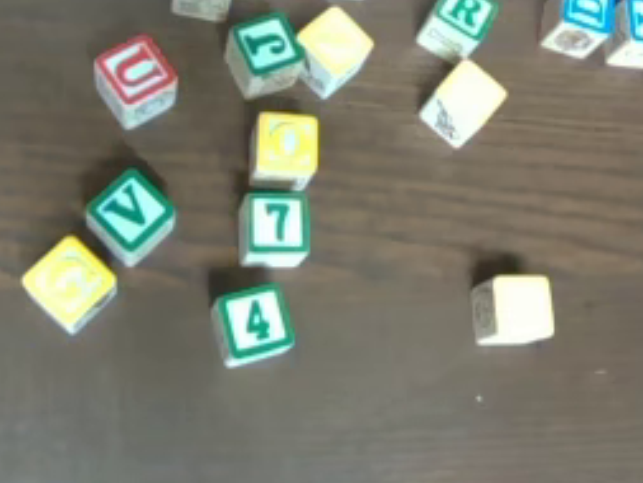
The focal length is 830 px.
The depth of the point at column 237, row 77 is 43.1 cm.
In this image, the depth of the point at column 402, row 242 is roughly 43.7 cm.
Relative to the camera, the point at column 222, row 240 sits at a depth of 41.6 cm.
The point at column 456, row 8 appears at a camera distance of 44.5 cm.
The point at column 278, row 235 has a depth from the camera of 39.1 cm.
